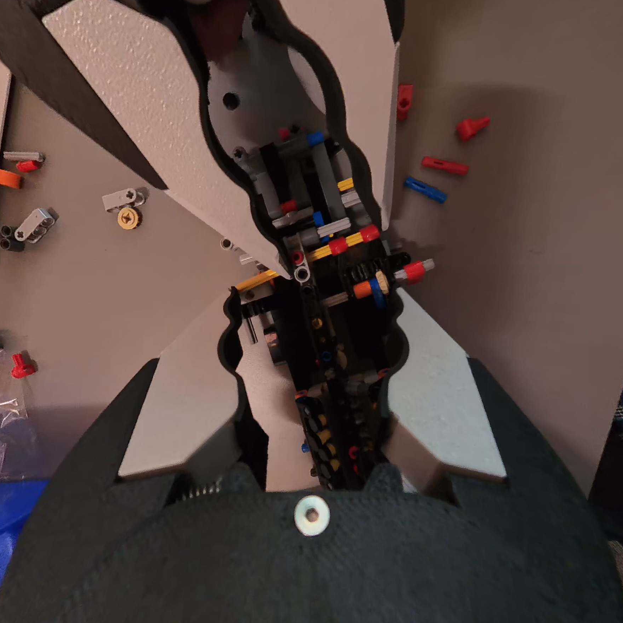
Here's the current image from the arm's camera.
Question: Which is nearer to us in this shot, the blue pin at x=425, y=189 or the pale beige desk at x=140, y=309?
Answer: the blue pin

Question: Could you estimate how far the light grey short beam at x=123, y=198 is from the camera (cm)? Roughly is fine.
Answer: approximately 17 centimeters

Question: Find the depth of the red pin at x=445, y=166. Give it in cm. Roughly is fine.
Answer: approximately 15 centimeters

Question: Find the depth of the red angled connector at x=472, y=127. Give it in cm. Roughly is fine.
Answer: approximately 15 centimeters

